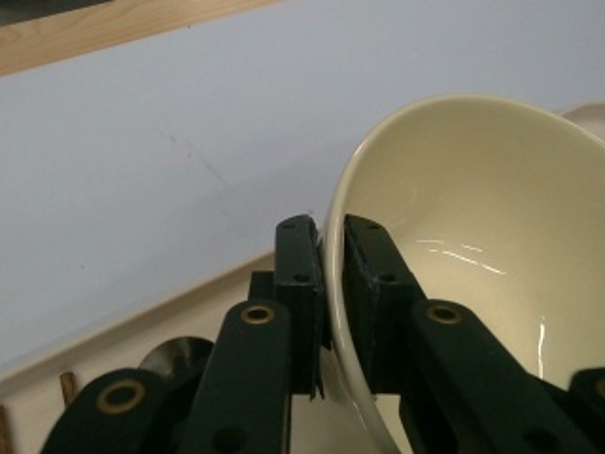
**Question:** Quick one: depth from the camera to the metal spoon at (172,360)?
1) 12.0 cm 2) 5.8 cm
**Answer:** 1

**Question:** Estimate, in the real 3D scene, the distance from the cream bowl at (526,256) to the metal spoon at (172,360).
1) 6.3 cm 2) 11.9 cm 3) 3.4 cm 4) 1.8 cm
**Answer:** 2

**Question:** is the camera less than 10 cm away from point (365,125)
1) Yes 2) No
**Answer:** 2

